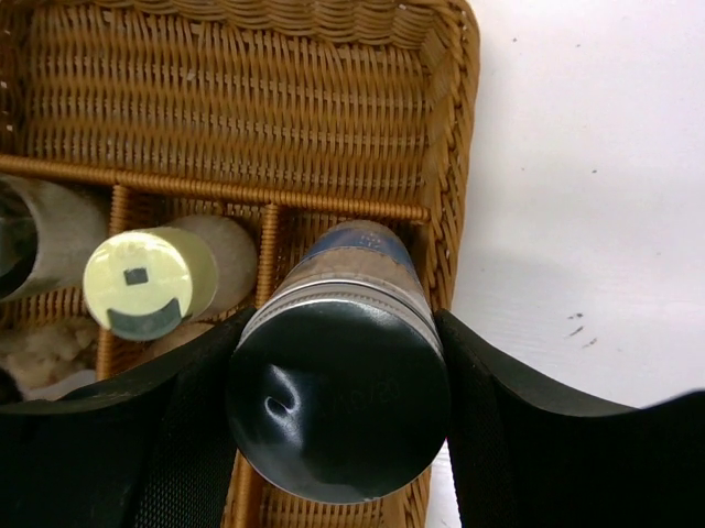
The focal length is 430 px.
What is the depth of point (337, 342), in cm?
10.2
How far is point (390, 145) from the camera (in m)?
0.29
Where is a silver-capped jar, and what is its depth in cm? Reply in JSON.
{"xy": [338, 395], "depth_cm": 10.3}
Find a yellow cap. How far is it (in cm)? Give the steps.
Position in the image: (150, 279)
Endpoints: (144, 230), (157, 337)
Apparent span = √((157 − 144)² + (337 − 230)²) = 108 px
Actual span ≈ 4.6 cm
Depth = focal length × actual span ÷ apparent span = 430 × 4.6 ÷ 108 = 18.3 cm
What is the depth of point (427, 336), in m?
0.11
